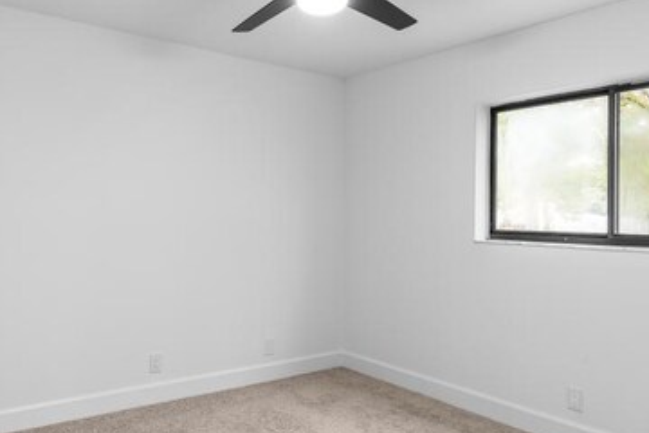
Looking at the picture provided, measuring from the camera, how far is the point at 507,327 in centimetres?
364

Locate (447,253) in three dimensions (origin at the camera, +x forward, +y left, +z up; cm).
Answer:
(400, -84, -25)

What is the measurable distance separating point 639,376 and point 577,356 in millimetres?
311

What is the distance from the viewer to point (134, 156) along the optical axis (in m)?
3.59

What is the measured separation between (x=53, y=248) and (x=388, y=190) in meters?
2.45

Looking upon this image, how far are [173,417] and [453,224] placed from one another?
87.6 inches

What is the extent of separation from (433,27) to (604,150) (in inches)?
48.5

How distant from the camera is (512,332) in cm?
362

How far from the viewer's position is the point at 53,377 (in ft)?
10.7

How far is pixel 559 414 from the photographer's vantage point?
3389 mm

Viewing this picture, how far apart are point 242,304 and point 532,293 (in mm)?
1972

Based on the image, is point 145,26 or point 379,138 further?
point 379,138

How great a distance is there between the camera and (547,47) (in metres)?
3.45

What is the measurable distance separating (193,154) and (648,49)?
2736 millimetres

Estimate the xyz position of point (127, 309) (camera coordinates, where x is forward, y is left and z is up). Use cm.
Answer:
(357, 129, -60)

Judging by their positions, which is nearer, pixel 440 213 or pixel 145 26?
pixel 145 26

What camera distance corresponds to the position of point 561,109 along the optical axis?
3.63m

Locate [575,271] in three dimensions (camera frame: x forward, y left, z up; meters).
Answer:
(3.34, -1.41, -0.31)

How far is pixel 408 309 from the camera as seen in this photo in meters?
4.26

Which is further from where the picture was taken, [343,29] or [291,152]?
[291,152]

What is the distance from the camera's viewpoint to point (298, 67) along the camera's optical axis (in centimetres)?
442
